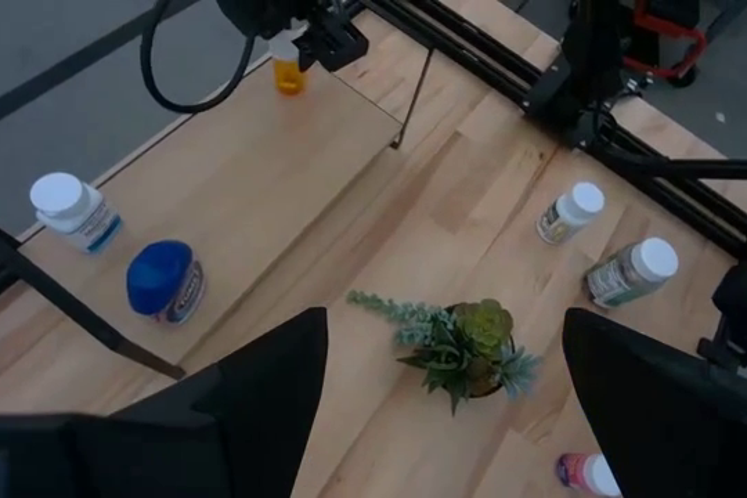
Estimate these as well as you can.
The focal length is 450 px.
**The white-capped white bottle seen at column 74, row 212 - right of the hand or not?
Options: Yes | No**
No

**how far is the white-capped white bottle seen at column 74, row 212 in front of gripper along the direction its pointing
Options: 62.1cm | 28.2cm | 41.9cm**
28.2cm

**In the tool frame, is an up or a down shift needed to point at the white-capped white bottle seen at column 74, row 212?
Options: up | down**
down

